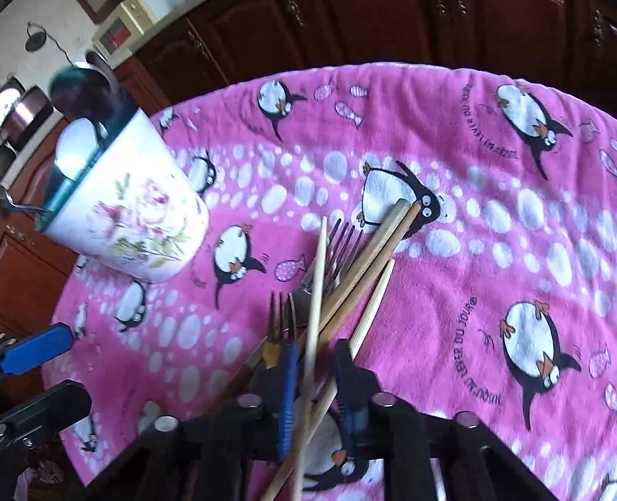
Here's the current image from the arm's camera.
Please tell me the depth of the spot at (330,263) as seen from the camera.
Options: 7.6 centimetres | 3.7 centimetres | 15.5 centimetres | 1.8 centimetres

15.5 centimetres

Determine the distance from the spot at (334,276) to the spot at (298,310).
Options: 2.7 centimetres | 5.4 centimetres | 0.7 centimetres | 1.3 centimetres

2.7 centimetres

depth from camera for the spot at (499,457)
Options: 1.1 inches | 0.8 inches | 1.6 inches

1.6 inches

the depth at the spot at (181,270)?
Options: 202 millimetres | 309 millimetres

202 millimetres

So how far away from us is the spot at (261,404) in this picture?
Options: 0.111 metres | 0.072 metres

0.072 metres

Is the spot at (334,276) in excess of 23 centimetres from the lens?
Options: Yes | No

No

